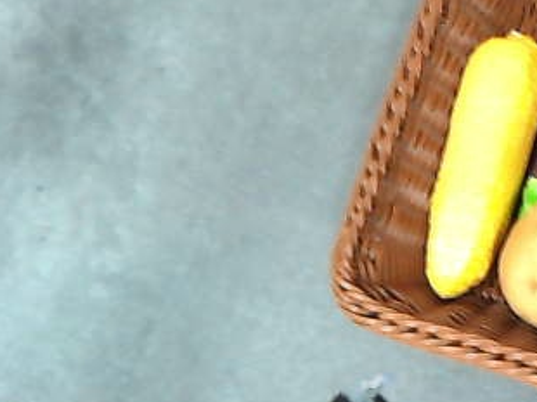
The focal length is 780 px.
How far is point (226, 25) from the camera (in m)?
0.52
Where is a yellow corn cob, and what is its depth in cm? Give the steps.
Pixel: (496, 115)
Opposite edges: (452, 296), (515, 33)
Apparent span = sqrt((515 - 452)^2 + (296 - 33)^2) = 270 px
Actual span ≈ 13.1 cm
Depth = focal length * actual span / apparent span = 780 * 13.1 / 270 = 37.8 cm
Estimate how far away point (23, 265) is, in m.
0.53
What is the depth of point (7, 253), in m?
0.54
